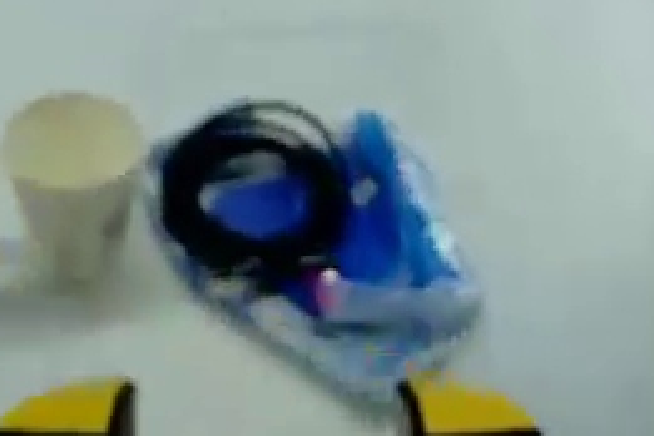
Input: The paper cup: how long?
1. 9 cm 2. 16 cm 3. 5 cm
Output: 1
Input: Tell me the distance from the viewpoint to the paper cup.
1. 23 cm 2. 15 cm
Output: 1
